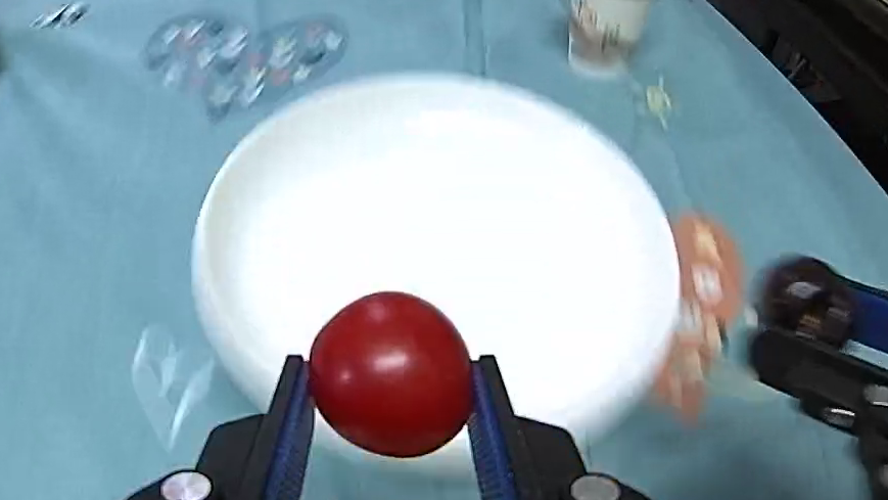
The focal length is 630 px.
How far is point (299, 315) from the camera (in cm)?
31.5
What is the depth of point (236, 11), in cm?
51.0
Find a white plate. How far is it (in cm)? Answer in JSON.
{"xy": [458, 192], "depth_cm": 37.7}
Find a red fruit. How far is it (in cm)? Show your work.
Pixel: (389, 367)
Endpoints: (390, 292), (390, 455)
Apparent span = 455 - 292 = 163 px
True span ≈ 3.0 cm
Depth = focal length × true span / apparent span = 630 × 3.0 / 163 = 11.6 cm
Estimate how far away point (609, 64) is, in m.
0.460
